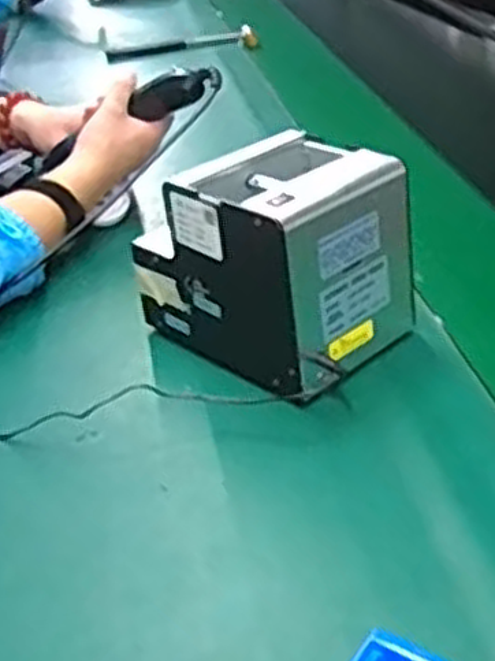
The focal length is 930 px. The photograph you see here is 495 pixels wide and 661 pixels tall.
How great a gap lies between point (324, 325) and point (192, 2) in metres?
1.389

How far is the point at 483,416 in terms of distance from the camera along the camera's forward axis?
0.618 metres

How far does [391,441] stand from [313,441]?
0.168 ft

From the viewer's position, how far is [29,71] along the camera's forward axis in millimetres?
1494

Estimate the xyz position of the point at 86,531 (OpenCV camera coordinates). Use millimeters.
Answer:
(-92, 117, 584)

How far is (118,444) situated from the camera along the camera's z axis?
644 millimetres

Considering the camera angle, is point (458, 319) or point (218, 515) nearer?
point (218, 515)

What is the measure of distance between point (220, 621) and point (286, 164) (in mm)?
336

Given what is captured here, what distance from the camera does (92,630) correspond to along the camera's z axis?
20.57 inches

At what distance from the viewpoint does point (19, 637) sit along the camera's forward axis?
1.716 ft

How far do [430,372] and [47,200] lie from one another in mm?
390

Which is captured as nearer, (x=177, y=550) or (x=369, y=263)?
(x=177, y=550)

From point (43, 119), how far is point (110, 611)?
24.79 inches

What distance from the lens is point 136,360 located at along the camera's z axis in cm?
74.5

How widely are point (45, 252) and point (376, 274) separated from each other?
0.310 m

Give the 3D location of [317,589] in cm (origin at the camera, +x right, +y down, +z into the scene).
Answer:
(4.0, 14.0, 52.4)

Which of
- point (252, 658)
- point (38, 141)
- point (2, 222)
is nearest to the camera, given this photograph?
point (252, 658)

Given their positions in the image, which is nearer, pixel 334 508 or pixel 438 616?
pixel 438 616

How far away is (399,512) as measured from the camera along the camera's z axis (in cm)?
56.2

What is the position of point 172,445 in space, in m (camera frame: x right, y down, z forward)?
(-0.047, 0.074, 0.634)

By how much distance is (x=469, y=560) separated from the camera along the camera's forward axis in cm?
52.3

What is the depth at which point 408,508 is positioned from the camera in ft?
1.852

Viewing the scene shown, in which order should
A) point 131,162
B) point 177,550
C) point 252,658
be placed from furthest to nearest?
point 131,162, point 177,550, point 252,658
